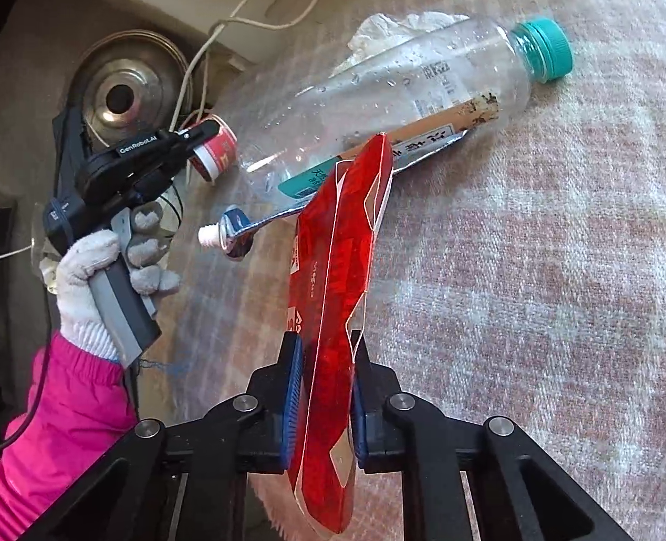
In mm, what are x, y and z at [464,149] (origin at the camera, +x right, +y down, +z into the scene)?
(71, -64, 154)

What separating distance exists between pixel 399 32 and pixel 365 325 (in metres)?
0.173

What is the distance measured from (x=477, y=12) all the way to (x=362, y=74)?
0.140 meters

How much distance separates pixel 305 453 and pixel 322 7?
0.463 metres

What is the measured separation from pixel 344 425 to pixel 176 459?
4.8cm

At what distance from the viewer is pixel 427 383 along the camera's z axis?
13.5 centimetres

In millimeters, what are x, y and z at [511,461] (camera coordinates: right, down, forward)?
(40, 43, 55)

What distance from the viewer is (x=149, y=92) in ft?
1.613

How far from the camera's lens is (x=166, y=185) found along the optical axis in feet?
0.932

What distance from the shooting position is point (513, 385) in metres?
0.108

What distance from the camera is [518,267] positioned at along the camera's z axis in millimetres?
120

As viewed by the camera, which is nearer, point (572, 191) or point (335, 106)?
point (572, 191)

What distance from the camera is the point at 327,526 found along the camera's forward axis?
0.084 metres

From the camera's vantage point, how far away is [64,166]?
0.573ft

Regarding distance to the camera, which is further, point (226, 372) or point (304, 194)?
point (226, 372)

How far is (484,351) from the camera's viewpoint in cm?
12.1

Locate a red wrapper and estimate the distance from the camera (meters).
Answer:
(339, 276), 0.103 meters

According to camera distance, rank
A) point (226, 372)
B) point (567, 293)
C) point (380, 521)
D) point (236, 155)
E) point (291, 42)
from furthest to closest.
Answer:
point (291, 42) > point (236, 155) > point (226, 372) > point (380, 521) > point (567, 293)
